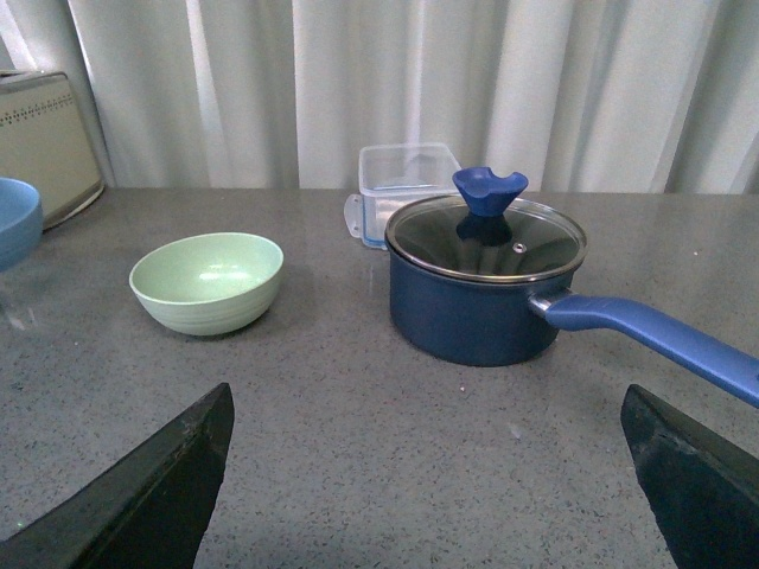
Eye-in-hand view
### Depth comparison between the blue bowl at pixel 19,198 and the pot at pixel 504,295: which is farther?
The more distant is the blue bowl.

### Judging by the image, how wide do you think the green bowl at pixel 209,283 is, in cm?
I'd put it at 12.6 cm.

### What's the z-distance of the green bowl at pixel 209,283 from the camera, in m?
That's 0.487 m.

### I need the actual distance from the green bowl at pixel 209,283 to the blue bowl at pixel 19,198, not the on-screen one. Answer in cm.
Roughly 20.2 cm in a straight line.

